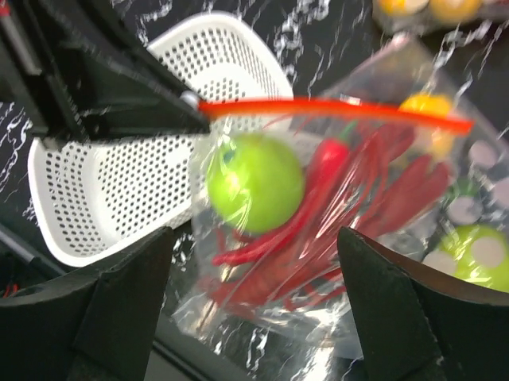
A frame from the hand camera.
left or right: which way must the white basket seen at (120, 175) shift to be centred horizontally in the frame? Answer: right
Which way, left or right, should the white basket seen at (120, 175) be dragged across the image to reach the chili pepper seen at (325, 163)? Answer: right
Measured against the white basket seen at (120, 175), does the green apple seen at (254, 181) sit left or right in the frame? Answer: right
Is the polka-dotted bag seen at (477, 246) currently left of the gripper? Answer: No.
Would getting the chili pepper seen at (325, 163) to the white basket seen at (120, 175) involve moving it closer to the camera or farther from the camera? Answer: farther
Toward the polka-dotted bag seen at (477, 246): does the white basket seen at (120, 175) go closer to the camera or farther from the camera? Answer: closer
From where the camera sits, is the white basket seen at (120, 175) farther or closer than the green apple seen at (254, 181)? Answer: farther
